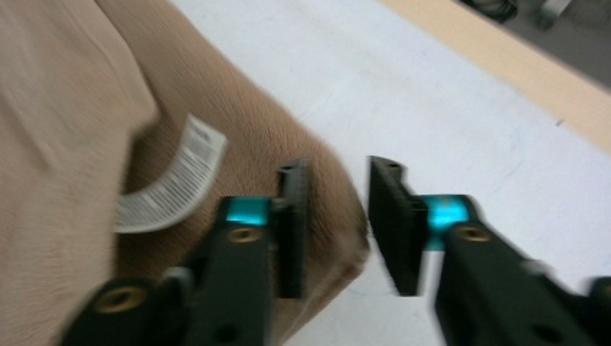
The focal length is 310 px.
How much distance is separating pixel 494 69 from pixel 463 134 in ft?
0.271

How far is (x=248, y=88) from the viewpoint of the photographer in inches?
5.91

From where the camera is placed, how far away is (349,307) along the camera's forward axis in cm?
17.8

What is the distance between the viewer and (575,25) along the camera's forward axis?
1169 millimetres

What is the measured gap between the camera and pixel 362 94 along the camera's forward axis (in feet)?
0.802

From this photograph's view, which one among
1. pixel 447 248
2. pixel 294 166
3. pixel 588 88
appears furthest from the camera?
pixel 588 88

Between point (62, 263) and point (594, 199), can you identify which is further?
point (594, 199)

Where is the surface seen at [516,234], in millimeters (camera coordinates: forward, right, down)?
(194, 132, 39)

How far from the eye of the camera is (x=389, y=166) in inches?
4.05

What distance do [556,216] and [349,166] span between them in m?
0.136

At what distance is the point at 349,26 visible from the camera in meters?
0.279

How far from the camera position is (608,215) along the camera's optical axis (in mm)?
198

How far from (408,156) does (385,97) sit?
0.053 m

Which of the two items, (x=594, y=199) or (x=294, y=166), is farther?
(x=594, y=199)

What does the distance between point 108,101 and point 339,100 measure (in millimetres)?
153

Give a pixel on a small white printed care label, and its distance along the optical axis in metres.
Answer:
(169, 182), 0.155 metres

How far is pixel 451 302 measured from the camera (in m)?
0.068

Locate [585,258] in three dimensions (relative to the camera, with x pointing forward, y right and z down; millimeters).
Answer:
(186, 168, 52)
